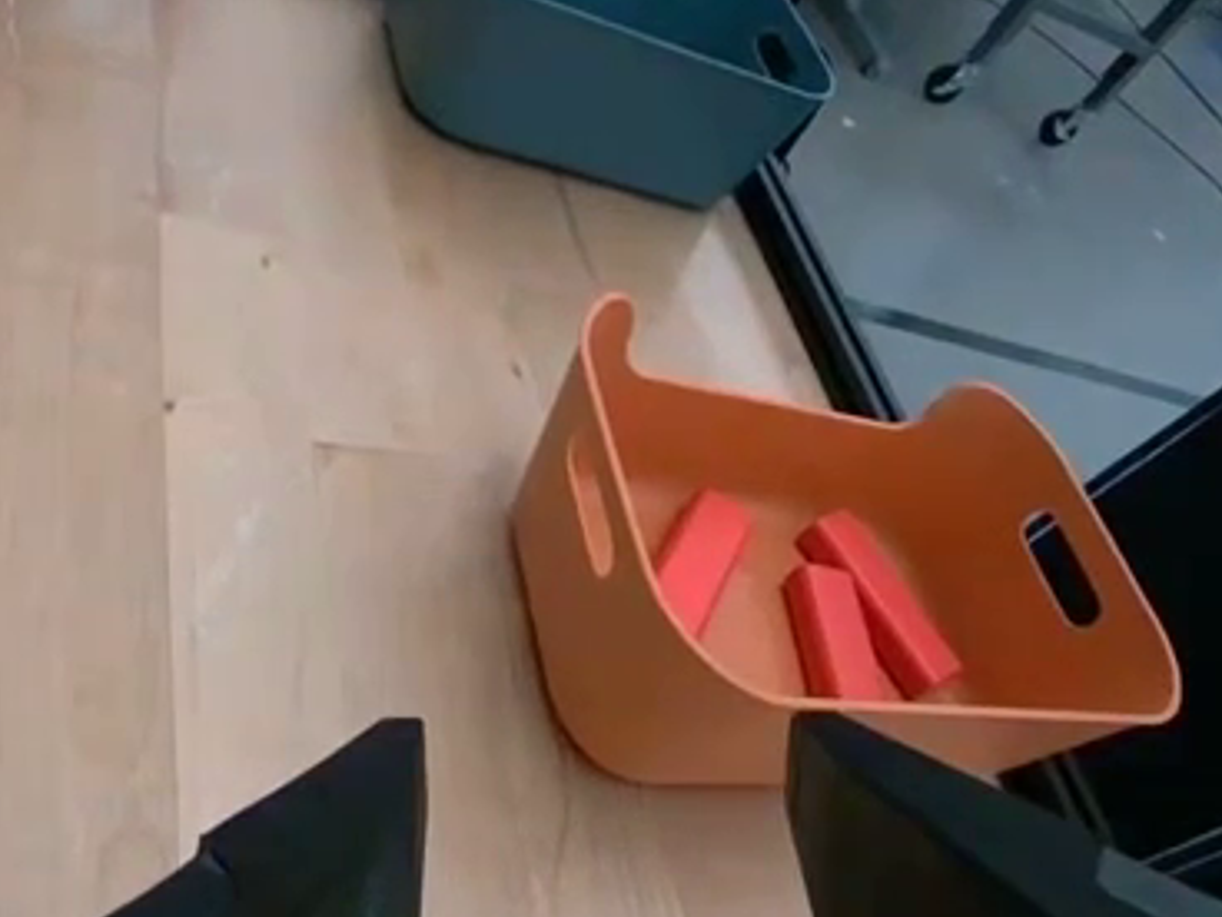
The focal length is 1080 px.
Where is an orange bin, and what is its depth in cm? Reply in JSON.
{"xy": [672, 672], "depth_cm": 26.9}
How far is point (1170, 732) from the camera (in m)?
1.32
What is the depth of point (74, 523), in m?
0.29
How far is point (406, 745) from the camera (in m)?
0.10
